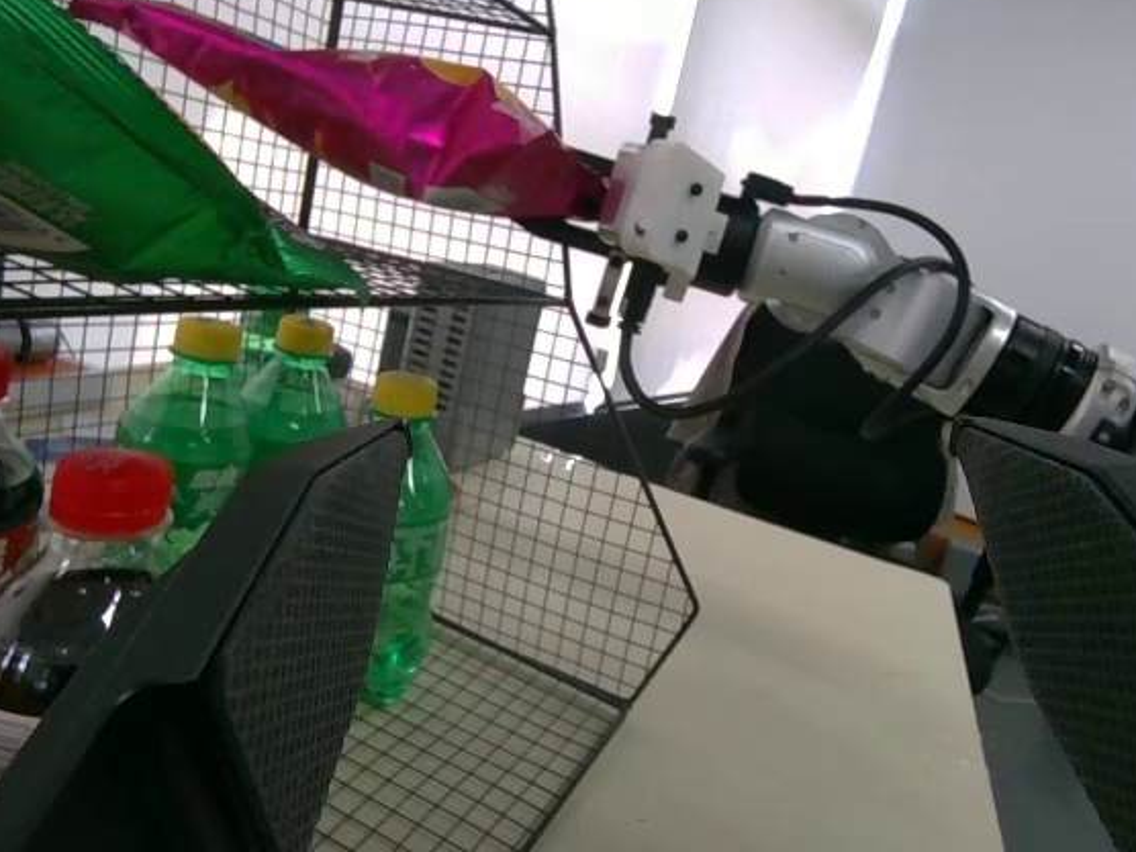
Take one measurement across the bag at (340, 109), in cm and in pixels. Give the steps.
Real size ≈ 3.9 cm
Edges: (329, 164), (352, 52)
Apparent size = √((352 - 329)² + (164 - 52)²) = 114 px
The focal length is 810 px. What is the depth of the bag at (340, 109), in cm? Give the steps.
Depth = focal length × real size / apparent size = 810 × 3.9 / 114 = 27.7 cm
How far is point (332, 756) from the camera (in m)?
0.074
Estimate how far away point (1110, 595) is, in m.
0.072
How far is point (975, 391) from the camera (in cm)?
36.4
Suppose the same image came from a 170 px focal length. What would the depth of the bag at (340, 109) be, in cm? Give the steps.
Depth = focal length × real size / apparent size = 170 × 3.9 / 114 = 5.8 cm
